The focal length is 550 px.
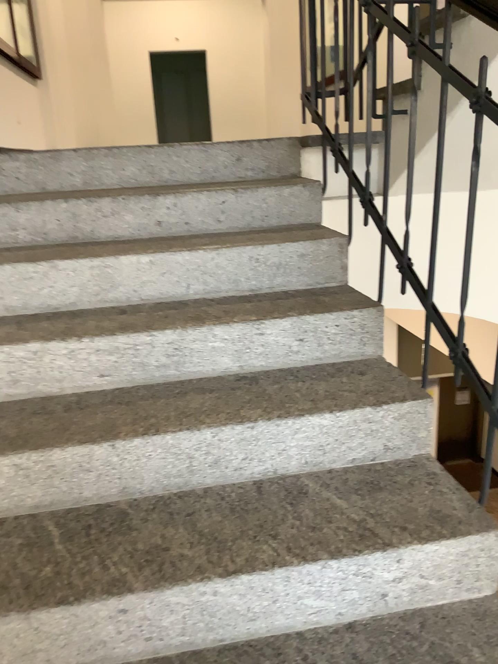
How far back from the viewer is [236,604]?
1054mm

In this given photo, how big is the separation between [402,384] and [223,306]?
1.90 ft

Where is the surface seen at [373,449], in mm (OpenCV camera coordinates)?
(309, 305, 1353)

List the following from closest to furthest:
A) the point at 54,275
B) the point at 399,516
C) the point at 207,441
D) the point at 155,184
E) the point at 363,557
the point at 363,557 → the point at 399,516 → the point at 207,441 → the point at 54,275 → the point at 155,184

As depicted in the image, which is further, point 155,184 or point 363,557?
point 155,184

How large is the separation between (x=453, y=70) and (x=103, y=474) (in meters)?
1.24

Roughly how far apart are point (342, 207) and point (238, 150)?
509mm

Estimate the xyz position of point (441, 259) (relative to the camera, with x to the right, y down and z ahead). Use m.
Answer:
(0.85, -0.29, 2.42)

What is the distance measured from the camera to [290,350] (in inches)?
61.9

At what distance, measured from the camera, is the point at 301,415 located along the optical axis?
51.5 inches

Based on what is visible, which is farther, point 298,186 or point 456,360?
point 298,186

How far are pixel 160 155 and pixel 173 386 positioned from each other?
3.82 feet

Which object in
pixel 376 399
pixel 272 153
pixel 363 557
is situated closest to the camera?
pixel 363 557

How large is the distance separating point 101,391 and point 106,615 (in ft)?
1.99

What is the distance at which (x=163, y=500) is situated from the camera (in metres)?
1.26

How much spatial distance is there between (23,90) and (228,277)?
3.80 meters

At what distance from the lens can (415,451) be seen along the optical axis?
4.51 feet

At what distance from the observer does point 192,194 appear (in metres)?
2.03

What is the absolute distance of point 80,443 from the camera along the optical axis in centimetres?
123

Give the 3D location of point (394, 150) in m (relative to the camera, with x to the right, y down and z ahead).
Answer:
(0.60, -0.71, 2.25)

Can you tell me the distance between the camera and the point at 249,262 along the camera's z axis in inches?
70.3

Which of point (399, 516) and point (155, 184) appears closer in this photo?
point (399, 516)

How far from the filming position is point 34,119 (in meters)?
4.82
